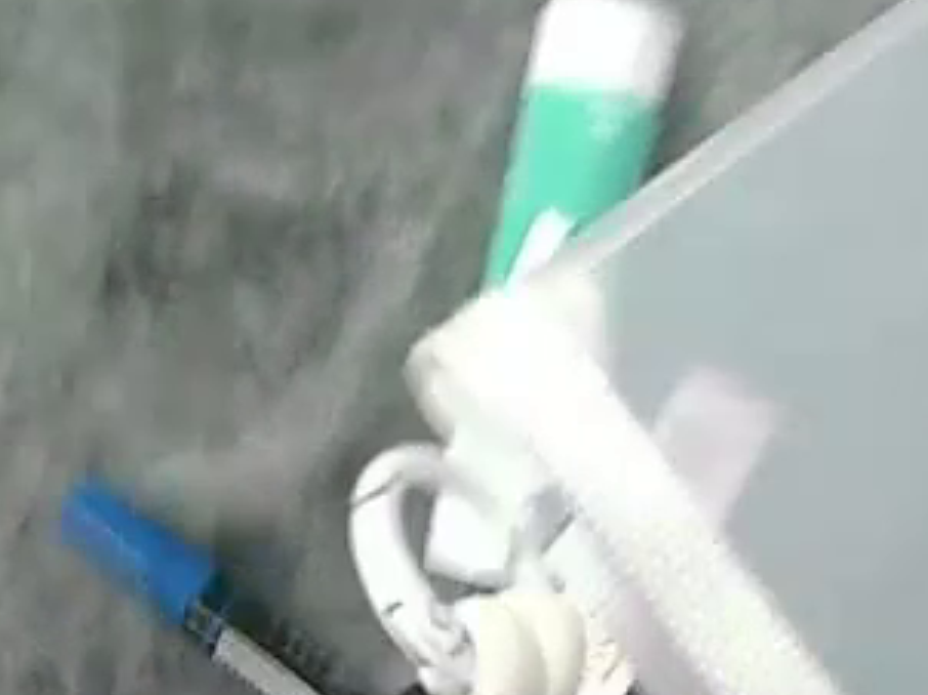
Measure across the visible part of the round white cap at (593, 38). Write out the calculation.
Actual span ≈ 2.1 cm
Edges: (535, 31), (676, 49)
Span in the image = √((676 − 535)² + (49 − 31)²) = 142 px
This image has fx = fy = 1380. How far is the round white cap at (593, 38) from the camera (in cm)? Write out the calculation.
Distance from the camera = focal length × actual span / span in the image = 1380 × 2.1 / 142 = 20.4 cm
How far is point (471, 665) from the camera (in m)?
0.126
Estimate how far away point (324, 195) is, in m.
0.213
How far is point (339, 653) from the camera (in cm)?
21.7
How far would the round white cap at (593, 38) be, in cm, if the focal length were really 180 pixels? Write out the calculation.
Distance from the camera = focal length × actual span / span in the image = 180 × 2.1 / 142 = 2.7 cm
